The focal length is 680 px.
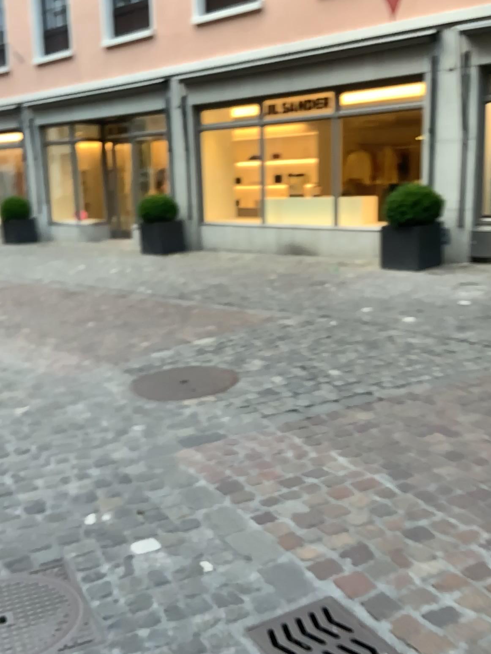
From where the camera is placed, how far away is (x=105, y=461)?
325cm

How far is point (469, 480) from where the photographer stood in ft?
9.26

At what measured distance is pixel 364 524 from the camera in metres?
2.54

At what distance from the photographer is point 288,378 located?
4.43m

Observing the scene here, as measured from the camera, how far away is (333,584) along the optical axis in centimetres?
220

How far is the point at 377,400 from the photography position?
3.89 m

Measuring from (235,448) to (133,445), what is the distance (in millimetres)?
523

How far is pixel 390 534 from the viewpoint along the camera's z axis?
246 cm

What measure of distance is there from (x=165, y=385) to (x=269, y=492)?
5.73ft

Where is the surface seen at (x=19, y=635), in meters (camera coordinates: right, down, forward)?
(-0.66, 0.91, 2.02)

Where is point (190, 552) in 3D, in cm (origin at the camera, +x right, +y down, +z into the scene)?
(-19, 80, 242)

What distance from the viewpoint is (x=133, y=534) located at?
255 centimetres

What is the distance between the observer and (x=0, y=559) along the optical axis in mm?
2420

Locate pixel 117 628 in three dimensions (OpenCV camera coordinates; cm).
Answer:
(-38, 89, 202)
